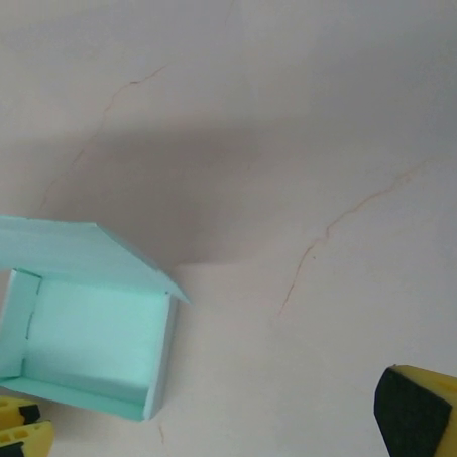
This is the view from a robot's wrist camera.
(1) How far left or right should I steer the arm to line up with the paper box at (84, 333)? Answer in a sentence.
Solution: Centering the tool tip on the paper box at (84, 333) calls for a sideways translation of 9.1 centimeters to the left.
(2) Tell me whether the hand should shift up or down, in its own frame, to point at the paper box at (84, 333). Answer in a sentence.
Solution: To aim directly at the paper box at (84, 333), the end effector must shift, in its own frame, down.
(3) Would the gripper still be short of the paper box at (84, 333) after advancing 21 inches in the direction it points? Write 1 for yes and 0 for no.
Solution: 0
